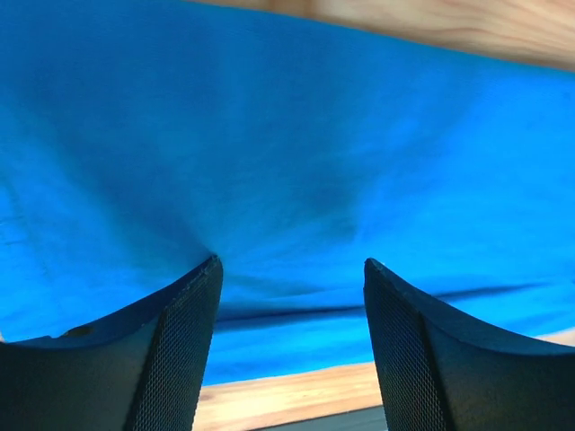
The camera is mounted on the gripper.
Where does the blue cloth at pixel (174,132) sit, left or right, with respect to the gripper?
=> Left.
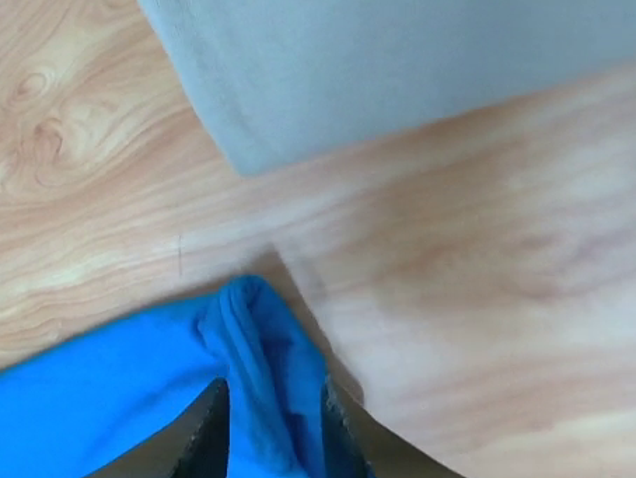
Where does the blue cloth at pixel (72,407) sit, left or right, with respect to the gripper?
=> Left.
